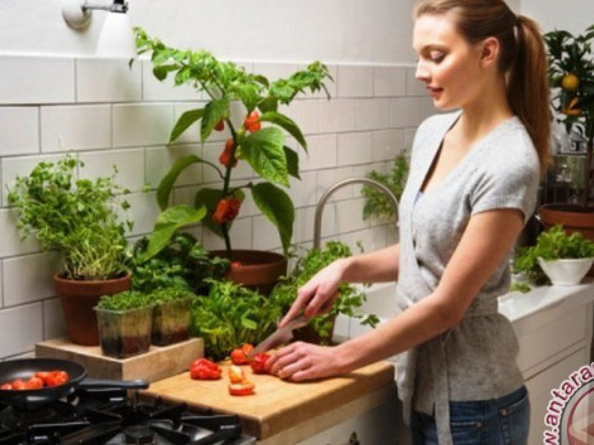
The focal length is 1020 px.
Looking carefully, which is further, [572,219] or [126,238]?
[572,219]

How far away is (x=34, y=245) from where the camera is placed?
2.20 meters

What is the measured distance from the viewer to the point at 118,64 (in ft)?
7.69

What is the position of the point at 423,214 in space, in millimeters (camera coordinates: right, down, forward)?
(253, -15, 2040)

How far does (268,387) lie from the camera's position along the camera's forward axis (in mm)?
2073

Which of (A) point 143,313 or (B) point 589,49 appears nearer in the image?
(A) point 143,313

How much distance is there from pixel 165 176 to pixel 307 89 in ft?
2.25

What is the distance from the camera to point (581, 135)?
12.1 feet

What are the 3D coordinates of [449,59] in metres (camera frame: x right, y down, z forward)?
(0.30, -0.32, 2.00)

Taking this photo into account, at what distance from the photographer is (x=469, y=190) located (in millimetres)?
1968

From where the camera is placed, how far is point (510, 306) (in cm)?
287

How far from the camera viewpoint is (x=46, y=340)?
2246 millimetres

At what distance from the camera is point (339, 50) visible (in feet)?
10.3

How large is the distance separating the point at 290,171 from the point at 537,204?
1590mm

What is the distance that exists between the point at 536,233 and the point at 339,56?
114 centimetres

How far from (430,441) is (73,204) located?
90 cm

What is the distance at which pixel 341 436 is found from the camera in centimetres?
215

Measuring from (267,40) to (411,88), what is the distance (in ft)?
2.70

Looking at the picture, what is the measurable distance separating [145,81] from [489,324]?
3.24 feet

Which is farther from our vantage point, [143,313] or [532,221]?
[532,221]

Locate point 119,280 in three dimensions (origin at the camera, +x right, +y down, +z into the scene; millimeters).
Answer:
(-373, 123, 2152)
